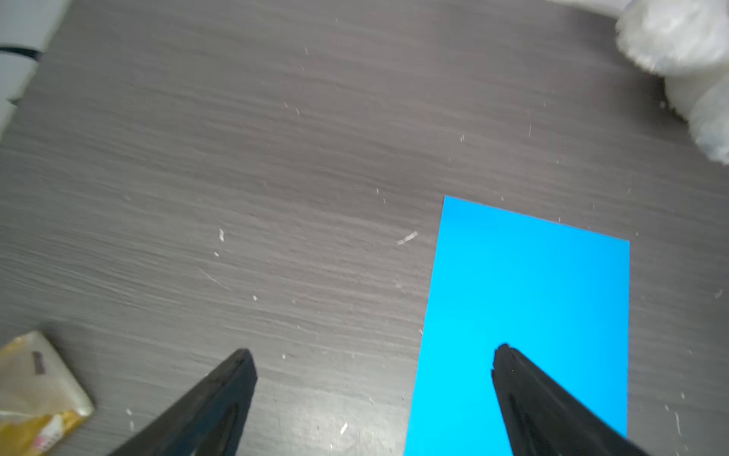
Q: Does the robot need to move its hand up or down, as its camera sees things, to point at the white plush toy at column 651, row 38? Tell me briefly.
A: Should be up.
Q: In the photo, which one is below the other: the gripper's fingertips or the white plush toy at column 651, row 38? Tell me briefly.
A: The gripper's fingertips appear below the white plush toy at column 651, row 38 in the photo.
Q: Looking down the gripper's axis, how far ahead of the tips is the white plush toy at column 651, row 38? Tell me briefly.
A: Around 9.0 inches to go.
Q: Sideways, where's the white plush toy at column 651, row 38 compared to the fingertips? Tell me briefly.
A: Estimate: 10.6 inches right.
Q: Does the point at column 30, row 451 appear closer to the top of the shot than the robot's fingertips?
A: No.
